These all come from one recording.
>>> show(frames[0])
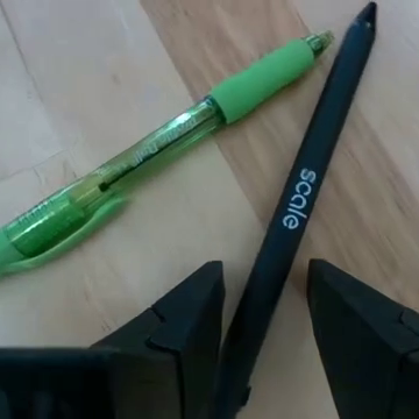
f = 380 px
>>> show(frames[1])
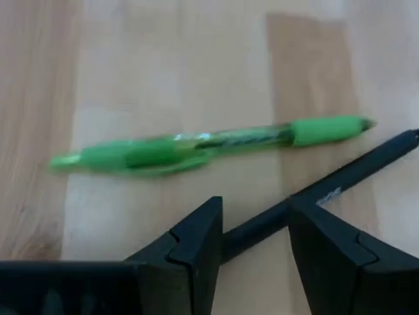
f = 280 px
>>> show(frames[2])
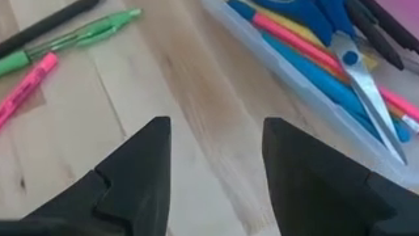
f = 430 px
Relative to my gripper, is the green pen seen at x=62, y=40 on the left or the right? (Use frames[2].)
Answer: left
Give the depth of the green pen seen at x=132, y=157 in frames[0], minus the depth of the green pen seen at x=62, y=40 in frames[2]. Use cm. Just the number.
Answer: -23.2
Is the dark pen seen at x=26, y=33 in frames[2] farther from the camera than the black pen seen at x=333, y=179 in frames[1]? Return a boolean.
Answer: True
